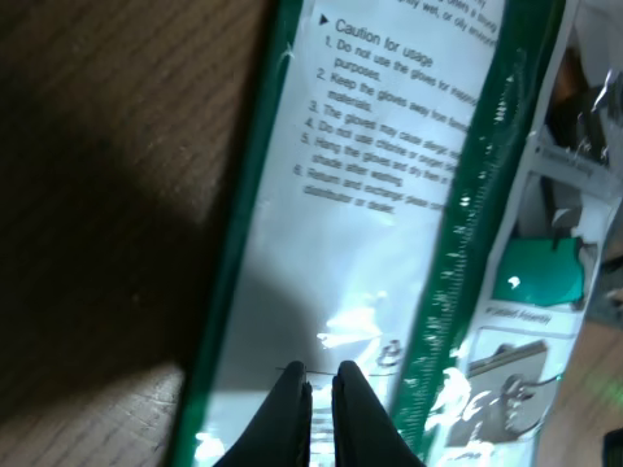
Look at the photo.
Point x=183, y=212 is at a depth of 4 inches.
The z-distance from the camera to point x=537, y=313 is 5 inches.
The real-world distance between point x=183, y=212 and point x=382, y=196 is approximately 2 inches.
Measured from the camera, the farther of point x=476, y=230 and point x=278, y=230 is point x=476, y=230.
